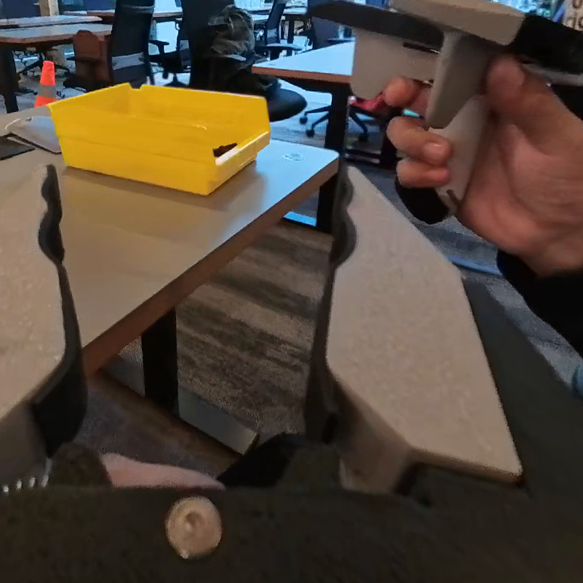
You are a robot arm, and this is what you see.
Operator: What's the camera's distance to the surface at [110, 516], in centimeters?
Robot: 5.3 cm
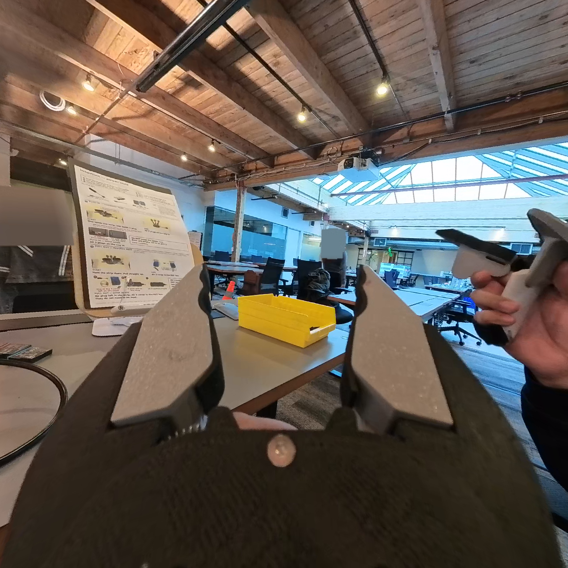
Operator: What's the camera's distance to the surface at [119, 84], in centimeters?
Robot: 343.0 cm
